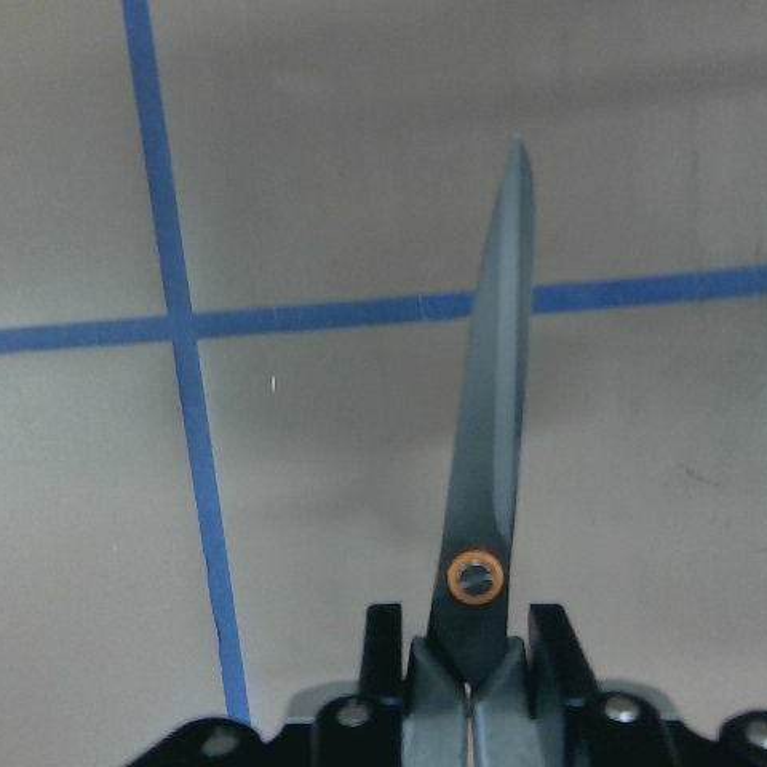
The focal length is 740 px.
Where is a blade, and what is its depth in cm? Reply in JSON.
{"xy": [464, 631], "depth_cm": 14.5}
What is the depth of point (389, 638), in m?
0.141
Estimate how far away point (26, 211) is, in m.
0.283
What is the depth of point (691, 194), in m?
0.257
